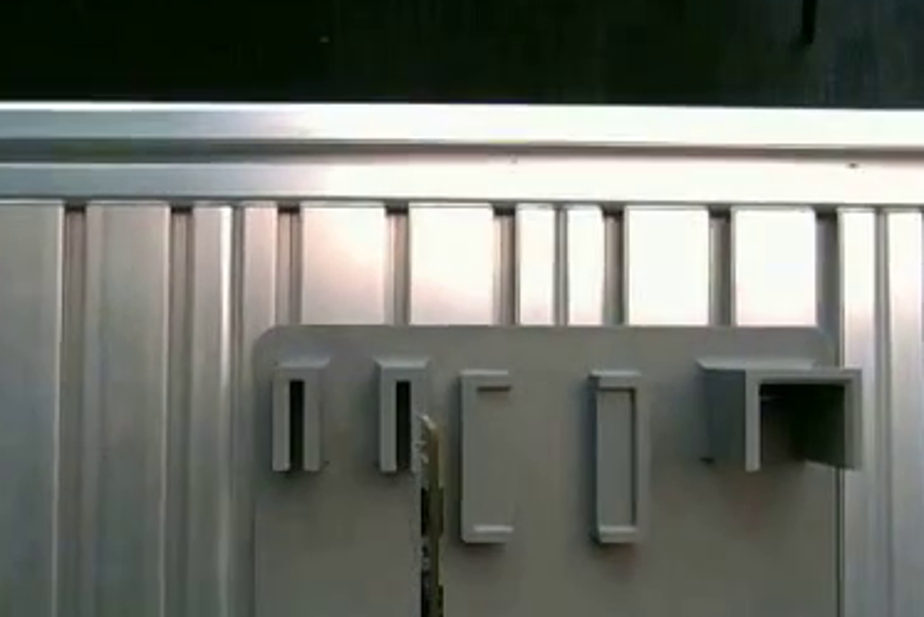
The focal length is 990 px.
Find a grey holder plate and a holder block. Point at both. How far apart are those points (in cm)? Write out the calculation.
Grey holder plate: pixel (568, 613), depth ≈ 34.9 cm
Holder block: pixel (486, 459), depth ≈ 34.1 cm
Gap across the image ≈ 6.3 cm
Depth gap = 34.9 − 34.1 = 0.8 cm
Total distance = √(gap across the image² + depth gap²) = √(6.3² + 0.8²) = 6.4 cm
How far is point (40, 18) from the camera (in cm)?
121.4
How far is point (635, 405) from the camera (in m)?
0.341
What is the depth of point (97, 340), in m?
0.359
